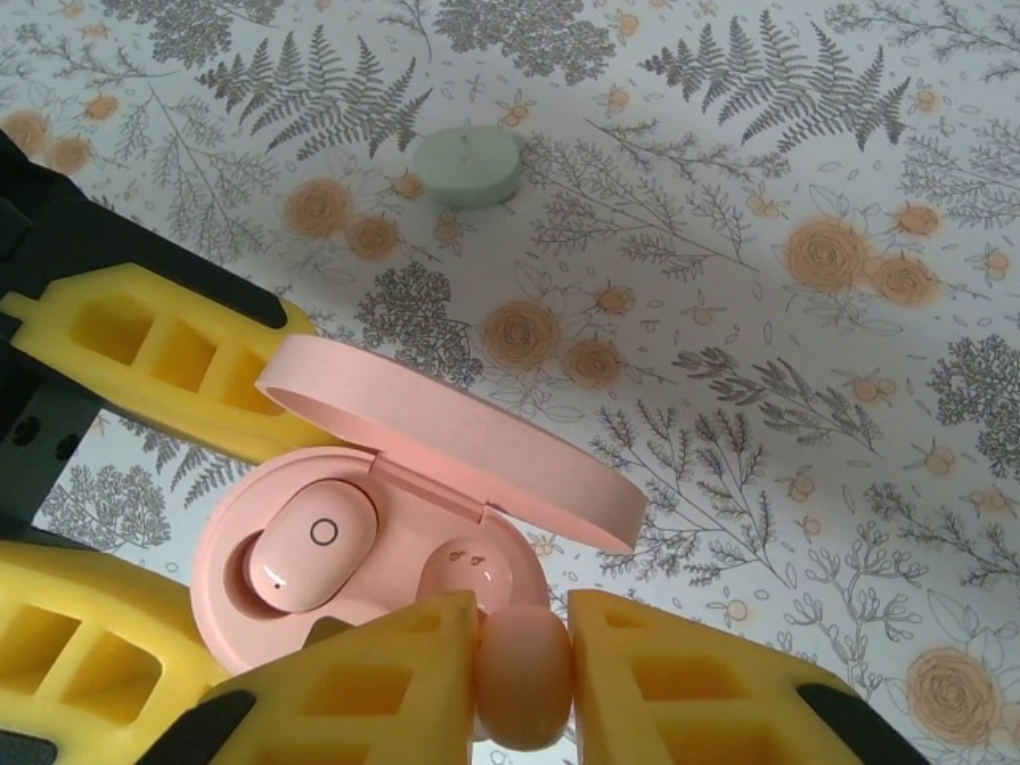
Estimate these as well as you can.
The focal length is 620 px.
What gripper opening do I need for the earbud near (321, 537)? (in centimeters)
About 1.4 cm, judging by the image.
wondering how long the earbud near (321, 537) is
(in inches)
It comes to about 0.8 in.
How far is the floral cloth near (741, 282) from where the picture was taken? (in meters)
Somewhere near 0.338 m.
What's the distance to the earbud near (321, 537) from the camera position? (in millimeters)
93 mm from the camera.
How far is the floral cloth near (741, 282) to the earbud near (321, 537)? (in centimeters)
It's about 29.9 cm.
